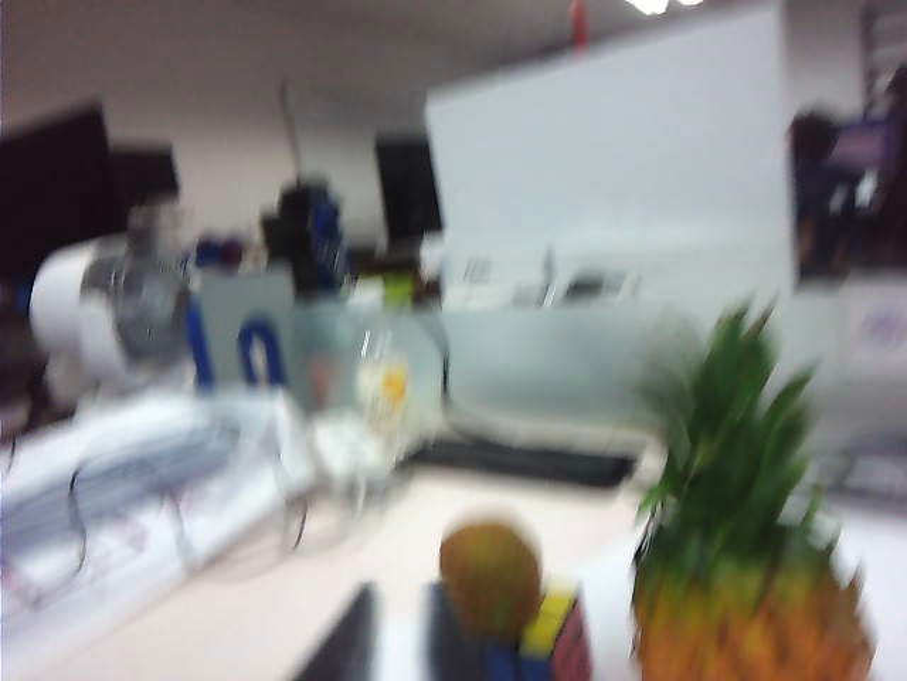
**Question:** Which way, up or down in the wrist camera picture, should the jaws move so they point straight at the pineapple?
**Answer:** down

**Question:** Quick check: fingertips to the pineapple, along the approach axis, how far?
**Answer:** approximately 0.107 meters

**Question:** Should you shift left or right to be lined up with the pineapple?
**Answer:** right

